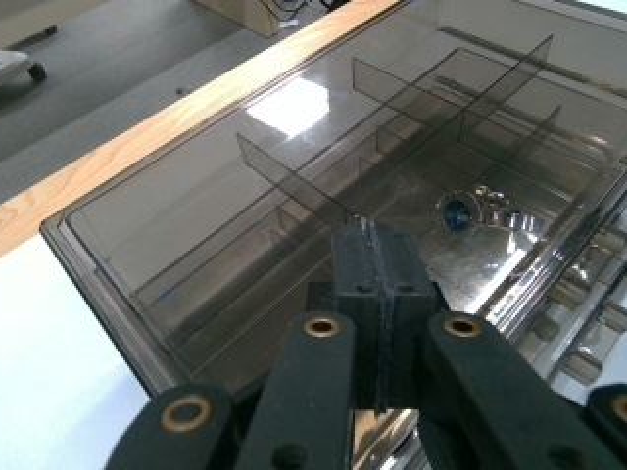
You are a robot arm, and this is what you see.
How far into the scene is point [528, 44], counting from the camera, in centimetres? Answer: About 21.3 cm.
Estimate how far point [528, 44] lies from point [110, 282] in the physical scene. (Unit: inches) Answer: 8.7 in or so.
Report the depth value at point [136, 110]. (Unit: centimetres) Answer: Roughly 137.3 cm from the viewpoint.
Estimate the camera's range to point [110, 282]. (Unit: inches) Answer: Estimated at 4.9 in.
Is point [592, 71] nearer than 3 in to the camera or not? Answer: nope
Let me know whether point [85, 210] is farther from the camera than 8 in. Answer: nope
